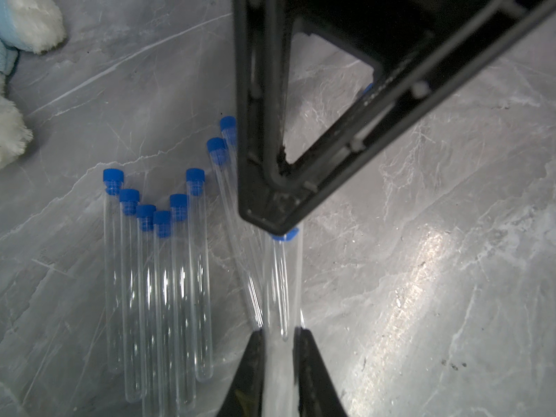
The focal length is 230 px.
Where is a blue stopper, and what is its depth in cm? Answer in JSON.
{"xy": [161, 216], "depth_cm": 20.5}
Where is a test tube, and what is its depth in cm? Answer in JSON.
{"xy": [200, 303], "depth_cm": 19.3}
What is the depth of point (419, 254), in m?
0.187
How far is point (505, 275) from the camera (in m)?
0.179
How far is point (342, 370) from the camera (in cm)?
17.6
